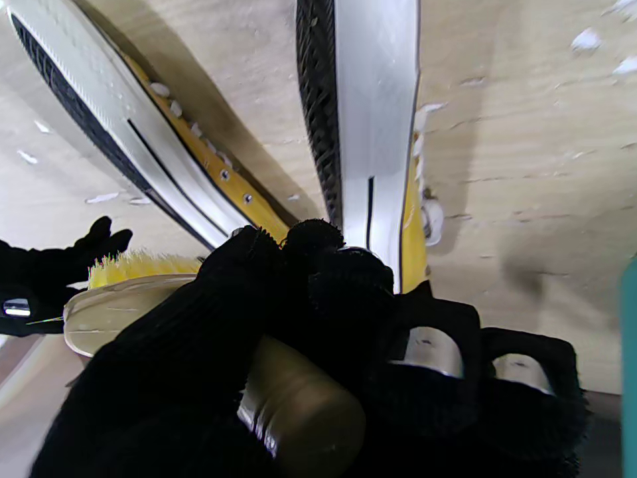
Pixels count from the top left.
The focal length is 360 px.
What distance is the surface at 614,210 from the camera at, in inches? 8.5 in
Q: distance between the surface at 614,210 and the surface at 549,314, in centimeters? 13.7 cm
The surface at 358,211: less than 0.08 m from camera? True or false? false
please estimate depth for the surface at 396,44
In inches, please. 5.0 in
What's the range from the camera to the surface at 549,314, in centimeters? 32.0 cm
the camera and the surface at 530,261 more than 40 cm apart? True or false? false
